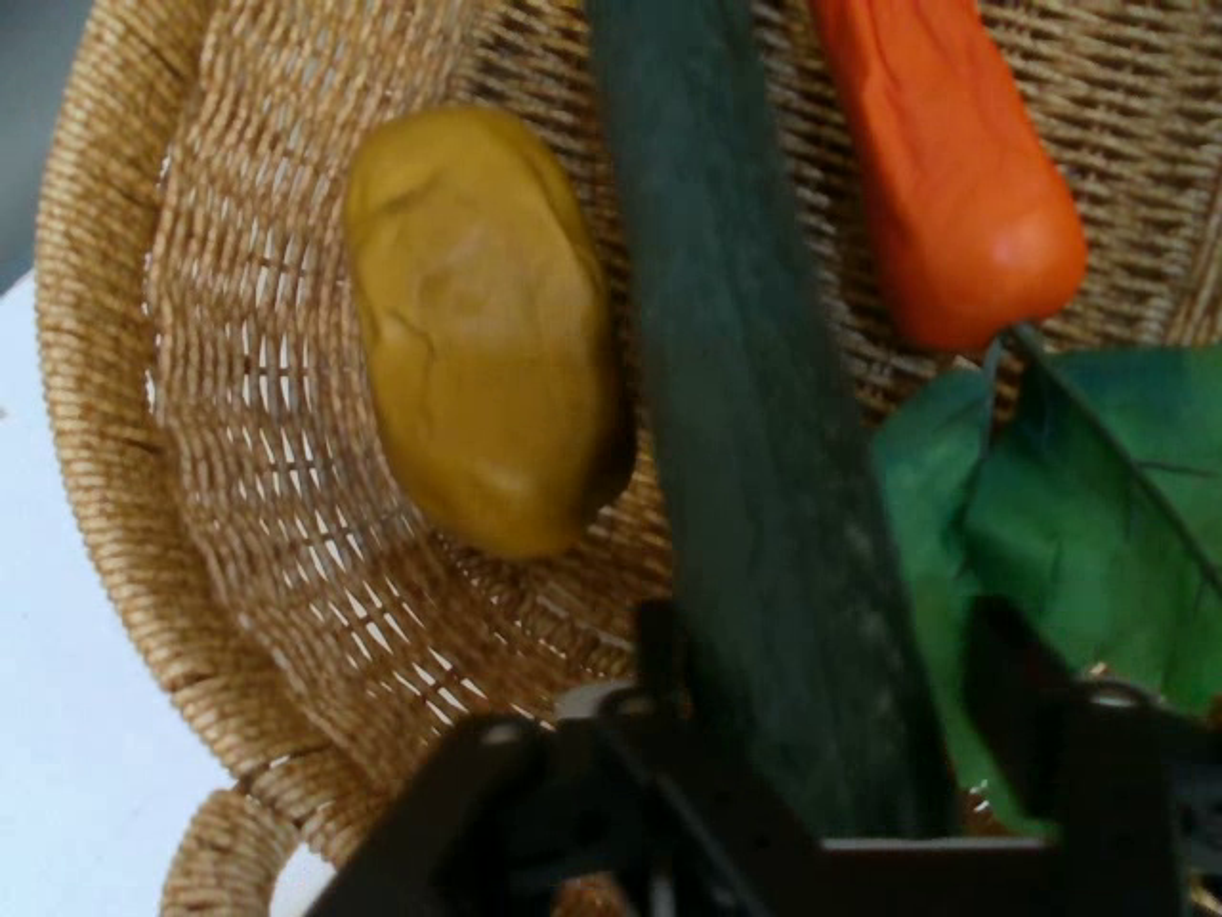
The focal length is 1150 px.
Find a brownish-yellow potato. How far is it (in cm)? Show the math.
Location: (489, 325)
Endpoints: (451, 106), (521, 561)
Size in pixels = sqrt((521 - 451)**2 + (561 - 106)**2) = 460 px
Physical size ~ 9.3 cm
Distance = focal length * physical size / size in pixels = 1150 * 9.3 / 460 = 23.2 cm
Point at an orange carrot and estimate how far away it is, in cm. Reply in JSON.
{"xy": [946, 170], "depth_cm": 22.9}
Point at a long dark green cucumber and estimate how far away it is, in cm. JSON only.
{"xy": [745, 440], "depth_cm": 16.7}
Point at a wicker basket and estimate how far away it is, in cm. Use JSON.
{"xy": [115, 384], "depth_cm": 23.5}
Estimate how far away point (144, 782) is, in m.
0.305
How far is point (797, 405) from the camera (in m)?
0.168
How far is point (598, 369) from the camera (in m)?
0.223
